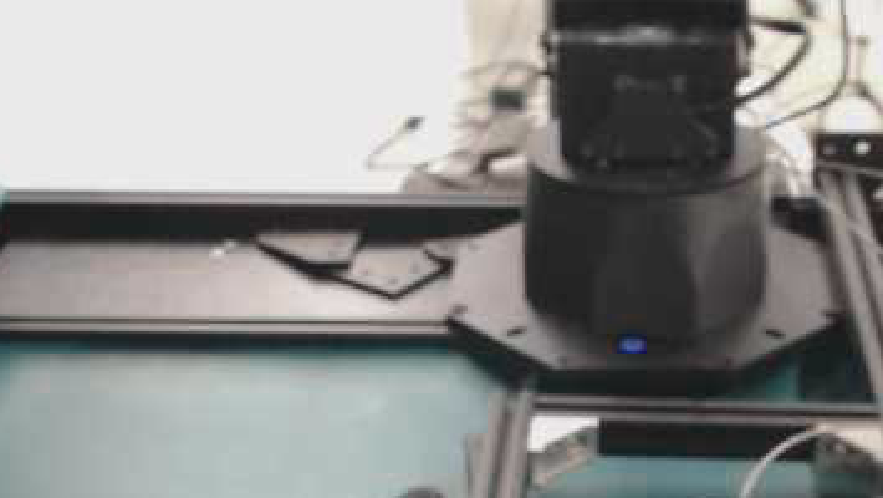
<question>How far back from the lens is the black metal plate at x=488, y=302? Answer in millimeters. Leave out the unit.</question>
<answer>790</answer>
